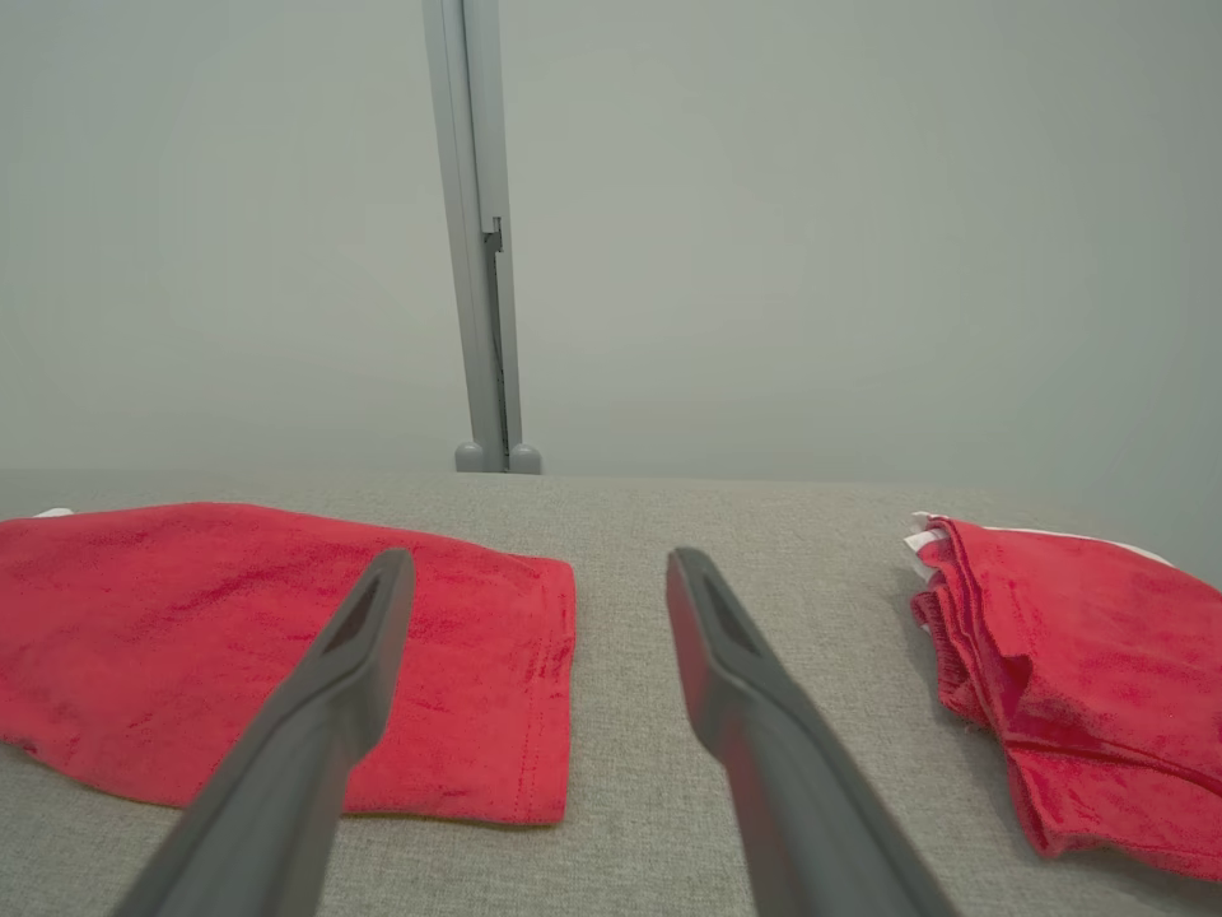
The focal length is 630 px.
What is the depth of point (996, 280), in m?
0.610
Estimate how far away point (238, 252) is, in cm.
72.7
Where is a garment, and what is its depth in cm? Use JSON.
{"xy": [96, 634], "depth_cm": 25.4}
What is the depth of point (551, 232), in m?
0.659
